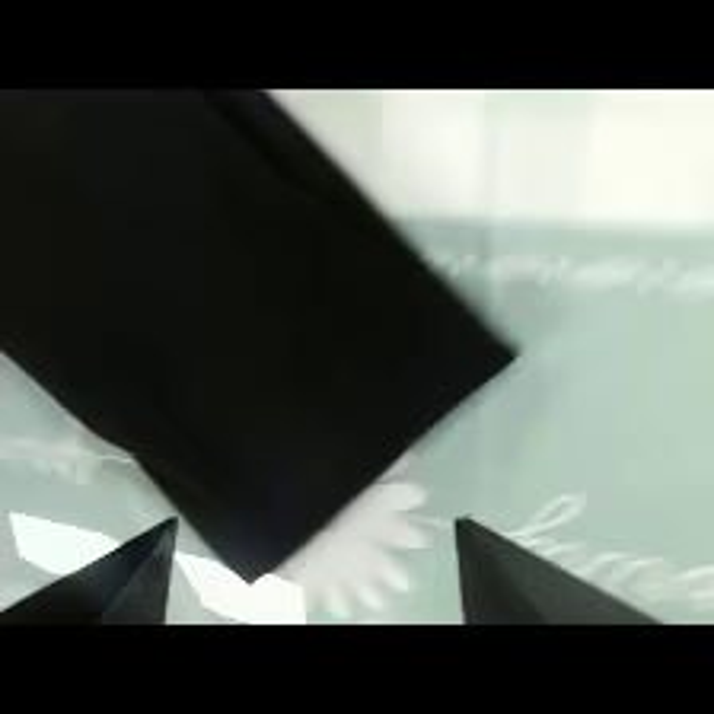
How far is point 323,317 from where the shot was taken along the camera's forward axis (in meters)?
0.309

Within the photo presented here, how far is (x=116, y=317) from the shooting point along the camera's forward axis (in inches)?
13.12

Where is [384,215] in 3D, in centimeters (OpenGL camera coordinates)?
(3.1, 7.6, -30.6)

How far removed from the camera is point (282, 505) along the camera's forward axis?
1.120 ft

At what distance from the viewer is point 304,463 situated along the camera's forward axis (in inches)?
13.03

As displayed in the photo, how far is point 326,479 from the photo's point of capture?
13.04 inches

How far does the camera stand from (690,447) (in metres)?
0.278

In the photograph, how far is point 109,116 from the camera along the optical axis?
1.016 ft

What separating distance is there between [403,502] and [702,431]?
0.125 meters

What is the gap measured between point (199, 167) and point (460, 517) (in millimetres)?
188

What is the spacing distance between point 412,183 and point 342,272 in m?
0.046

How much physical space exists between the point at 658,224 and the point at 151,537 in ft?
0.693

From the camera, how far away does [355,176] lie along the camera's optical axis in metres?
0.308

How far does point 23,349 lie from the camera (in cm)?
35.8

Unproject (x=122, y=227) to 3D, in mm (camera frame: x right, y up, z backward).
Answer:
(-82, 74, -319)

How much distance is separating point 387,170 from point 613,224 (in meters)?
0.091

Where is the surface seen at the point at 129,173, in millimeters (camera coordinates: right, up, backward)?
(-78, 96, -313)

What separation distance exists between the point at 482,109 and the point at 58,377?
229 mm
